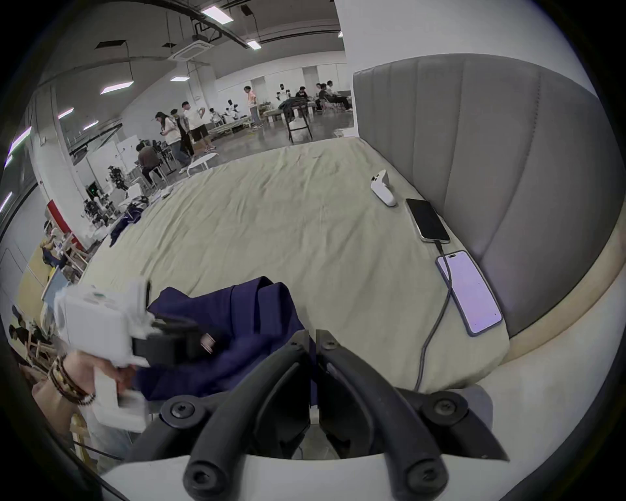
Question: Which is the more distant of pixel (217, 373) and pixel (390, 142)?
Answer: pixel (390, 142)

Question: At what distance from the camera does pixel (218, 249) appear? I need it in mm.
Answer: 425

Question: Pixel (401, 361) is how far from the camera? I need it in mm.
Answer: 205

Question: Under 150 mm from the camera, pixel (444, 147)? Return a boolean.
Answer: false

Question: closer to camera: pixel (463, 313) or pixel (232, 254)?
Answer: pixel (463, 313)

Question: Could you tell me how far apart pixel (390, 142) and pixel (232, 254) really are? I need it in mm.
Answer: 612

